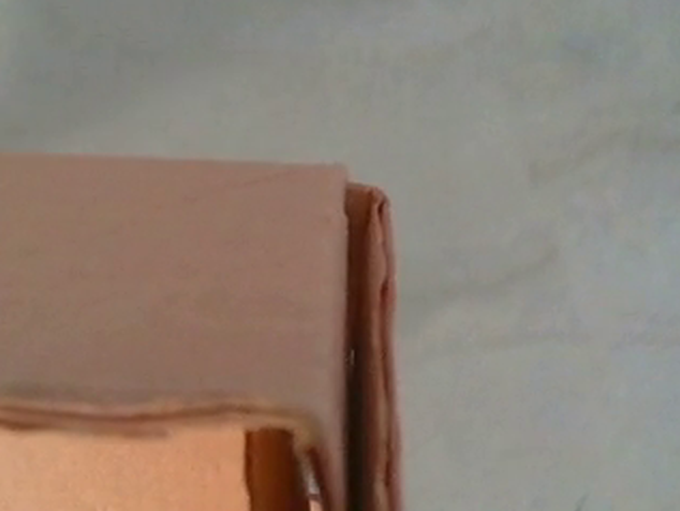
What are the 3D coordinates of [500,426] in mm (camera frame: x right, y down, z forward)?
(42, 45, 219)

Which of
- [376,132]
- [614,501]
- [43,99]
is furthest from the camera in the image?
[614,501]

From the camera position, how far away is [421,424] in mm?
212

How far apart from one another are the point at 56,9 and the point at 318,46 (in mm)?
60

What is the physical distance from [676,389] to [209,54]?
154mm

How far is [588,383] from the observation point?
0.743 feet

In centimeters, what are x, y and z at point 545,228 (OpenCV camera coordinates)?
(5.3, -0.7, 22.2)

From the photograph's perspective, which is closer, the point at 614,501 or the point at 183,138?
the point at 183,138

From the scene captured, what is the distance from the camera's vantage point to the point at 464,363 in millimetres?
216

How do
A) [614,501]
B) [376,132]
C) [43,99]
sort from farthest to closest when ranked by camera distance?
[614,501] > [376,132] > [43,99]

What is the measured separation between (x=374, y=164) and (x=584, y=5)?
2.83 inches

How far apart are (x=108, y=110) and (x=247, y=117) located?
0.104ft

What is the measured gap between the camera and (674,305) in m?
0.235

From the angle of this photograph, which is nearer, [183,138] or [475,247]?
[183,138]

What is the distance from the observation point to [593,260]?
8.92 inches

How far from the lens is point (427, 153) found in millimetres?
212

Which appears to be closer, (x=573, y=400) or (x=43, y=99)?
(x=43, y=99)

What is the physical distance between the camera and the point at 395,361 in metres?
0.210

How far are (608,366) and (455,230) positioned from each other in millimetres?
58

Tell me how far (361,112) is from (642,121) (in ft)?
0.261

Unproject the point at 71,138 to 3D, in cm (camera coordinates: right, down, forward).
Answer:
(-6.0, -2.6, 18.7)

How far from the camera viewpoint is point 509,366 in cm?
21.9

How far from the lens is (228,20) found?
197 mm
